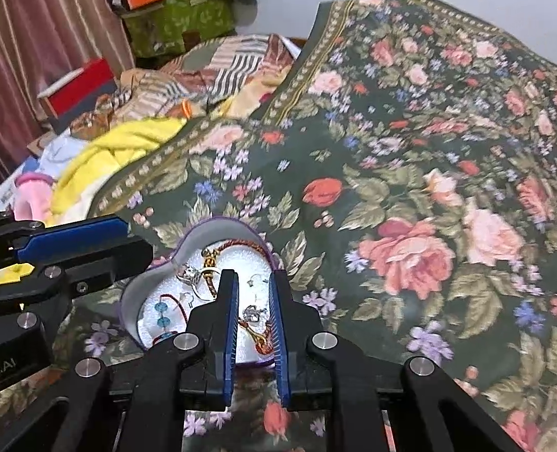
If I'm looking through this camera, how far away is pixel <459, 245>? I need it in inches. Its depth is about 7.6 inches.
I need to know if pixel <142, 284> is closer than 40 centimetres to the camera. Yes
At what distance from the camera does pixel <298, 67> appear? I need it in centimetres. Pixel <298, 67> sits about 49.8 centimetres away.
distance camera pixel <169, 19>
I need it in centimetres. Approximately 115.0 centimetres.
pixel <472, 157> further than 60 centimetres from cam No
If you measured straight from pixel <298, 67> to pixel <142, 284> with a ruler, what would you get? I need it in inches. Approximately 18.0 inches.
